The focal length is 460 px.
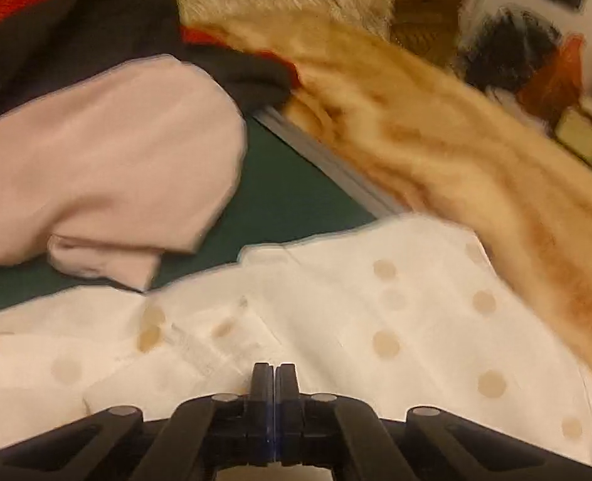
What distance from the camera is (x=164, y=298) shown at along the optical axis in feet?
0.616

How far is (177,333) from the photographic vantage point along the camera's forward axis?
0.578ft

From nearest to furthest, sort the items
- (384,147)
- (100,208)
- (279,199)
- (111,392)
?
(111,392), (100,208), (279,199), (384,147)

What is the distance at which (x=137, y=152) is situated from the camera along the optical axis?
0.222 meters

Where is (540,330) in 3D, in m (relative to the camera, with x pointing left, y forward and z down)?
(-0.125, 0.213, 0.043)

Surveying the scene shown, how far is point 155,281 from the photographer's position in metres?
0.206

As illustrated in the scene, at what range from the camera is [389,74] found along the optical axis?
46.9cm

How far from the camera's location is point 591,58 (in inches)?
56.29

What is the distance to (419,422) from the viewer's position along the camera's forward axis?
2.87 inches

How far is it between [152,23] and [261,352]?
21.0 cm

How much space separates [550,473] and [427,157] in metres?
0.321

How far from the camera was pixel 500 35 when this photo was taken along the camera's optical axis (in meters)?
1.603

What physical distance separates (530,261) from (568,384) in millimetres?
105

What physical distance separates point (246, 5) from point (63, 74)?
78.9 cm

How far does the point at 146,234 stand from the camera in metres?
0.204

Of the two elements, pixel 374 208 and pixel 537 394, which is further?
pixel 374 208

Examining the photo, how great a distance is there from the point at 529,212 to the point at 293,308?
0.220 metres

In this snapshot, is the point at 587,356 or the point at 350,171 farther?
the point at 350,171

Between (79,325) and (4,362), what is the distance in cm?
3.9

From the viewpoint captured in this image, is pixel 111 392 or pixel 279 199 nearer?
pixel 111 392

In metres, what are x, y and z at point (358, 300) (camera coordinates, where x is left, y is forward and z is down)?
(-0.028, 0.205, 0.026)

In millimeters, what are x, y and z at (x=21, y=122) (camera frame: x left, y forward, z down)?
(151, 225, -69)

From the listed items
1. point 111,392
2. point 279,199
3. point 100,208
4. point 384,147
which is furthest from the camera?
point 384,147
